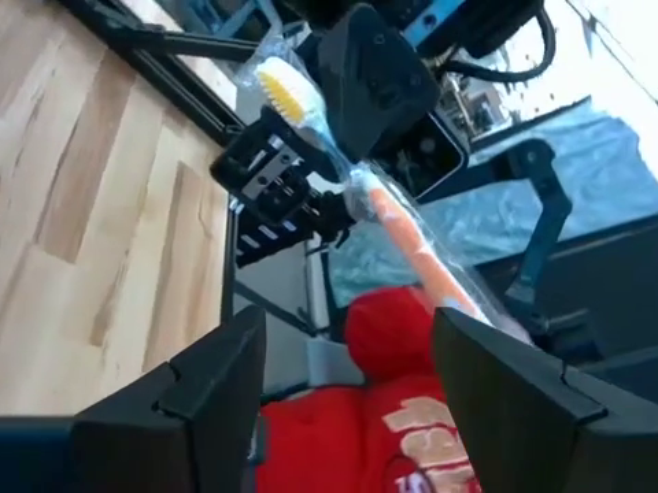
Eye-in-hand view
Prompt: What's the camera depth reading for point (130, 258)?
(a) 8.3 inches
(b) 17.4 inches
(c) 12.0 inches
(d) 25.2 inches
Response: (b) 17.4 inches

Prompt: Which one is closer to the lens, point (492, 356) or point (288, 59), in this image?
(a) point (492, 356)
(b) point (288, 59)
Response: (a) point (492, 356)

Prompt: camera to the wrapped toothbrush at (416, 260) distance pls
(a) 6.4 inches
(b) 12.2 inches
Response: (a) 6.4 inches

Prompt: Depth of point (80, 200) from the viewer?
(a) 32.6 inches
(b) 131.5 inches
(c) 16.3 inches
(d) 65.5 inches
Response: (c) 16.3 inches

Prompt: Give the depth of point (388, 97) relative to the camera.
(a) 8.2 inches
(b) 4.2 inches
Response: (a) 8.2 inches

Prompt: Now find how far point (135, 37) is from the wrapped toothbrush at (416, 260).
(a) 21.0 inches
(b) 47.9 inches
(c) 31.7 inches
Response: (a) 21.0 inches

